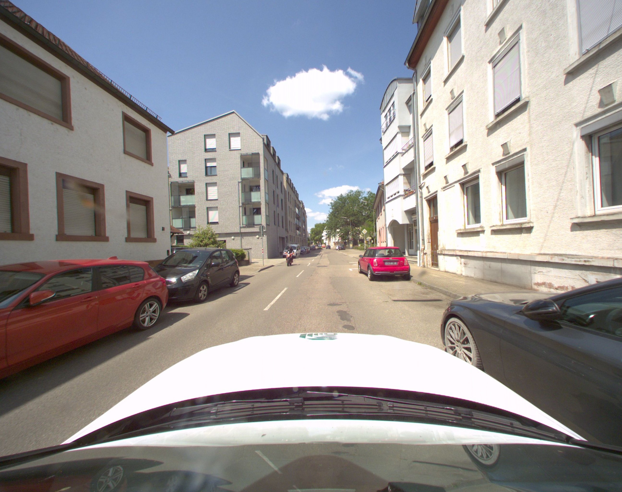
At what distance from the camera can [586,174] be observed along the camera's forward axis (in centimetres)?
490

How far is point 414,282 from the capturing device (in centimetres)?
905

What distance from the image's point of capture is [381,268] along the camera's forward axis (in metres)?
9.45

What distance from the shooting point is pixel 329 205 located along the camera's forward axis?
71181mm

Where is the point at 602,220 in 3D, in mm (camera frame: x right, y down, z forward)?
(5568, -462, 4507)

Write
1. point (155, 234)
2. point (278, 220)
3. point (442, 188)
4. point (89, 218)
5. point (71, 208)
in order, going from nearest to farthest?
1. point (71, 208)
2. point (89, 218)
3. point (155, 234)
4. point (442, 188)
5. point (278, 220)

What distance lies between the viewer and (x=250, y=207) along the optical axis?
97.5 feet

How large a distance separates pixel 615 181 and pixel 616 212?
1.04 m

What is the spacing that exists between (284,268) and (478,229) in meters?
11.9

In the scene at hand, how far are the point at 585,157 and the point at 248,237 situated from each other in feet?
87.8

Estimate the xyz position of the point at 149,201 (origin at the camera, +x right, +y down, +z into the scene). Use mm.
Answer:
(-6844, -1738, 9630)

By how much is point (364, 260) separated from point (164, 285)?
793cm

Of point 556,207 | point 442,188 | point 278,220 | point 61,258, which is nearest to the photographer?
point 556,207

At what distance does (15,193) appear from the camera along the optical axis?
5.55 meters

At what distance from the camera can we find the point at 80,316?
3.48 m

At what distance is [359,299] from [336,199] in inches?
2546

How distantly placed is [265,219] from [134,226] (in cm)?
1872

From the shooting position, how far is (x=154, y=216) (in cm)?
985

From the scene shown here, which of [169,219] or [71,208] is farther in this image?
[169,219]

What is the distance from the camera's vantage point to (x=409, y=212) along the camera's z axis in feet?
50.2

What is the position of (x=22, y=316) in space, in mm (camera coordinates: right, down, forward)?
(-3648, 877, 2901)

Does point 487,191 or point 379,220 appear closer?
point 487,191

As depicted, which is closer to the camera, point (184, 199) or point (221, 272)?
point (221, 272)
